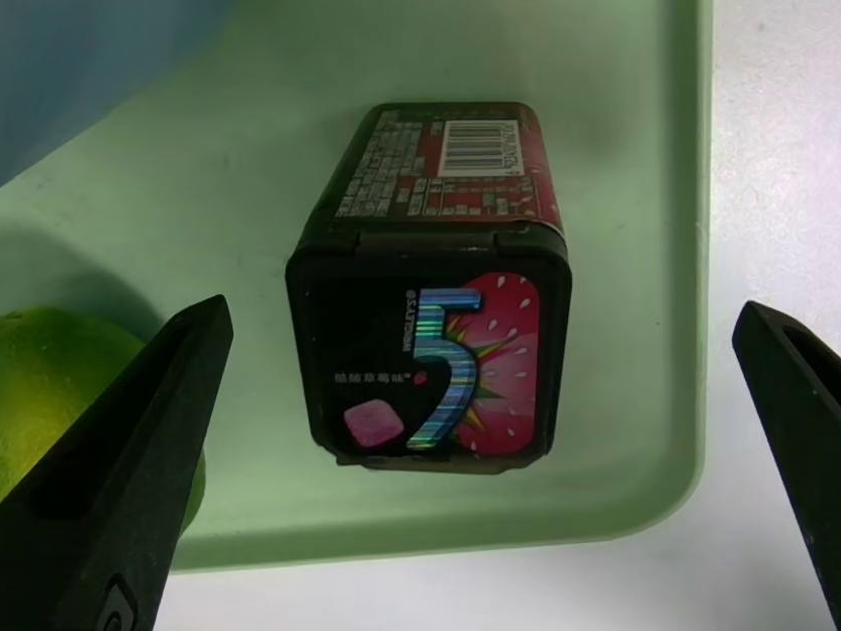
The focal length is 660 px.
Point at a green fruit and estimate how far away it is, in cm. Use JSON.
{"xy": [38, 361], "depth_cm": 15.8}
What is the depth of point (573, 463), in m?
0.22
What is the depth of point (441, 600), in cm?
27.0
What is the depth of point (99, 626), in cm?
6.9
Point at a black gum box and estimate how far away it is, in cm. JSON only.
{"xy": [430, 273], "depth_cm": 9.3}
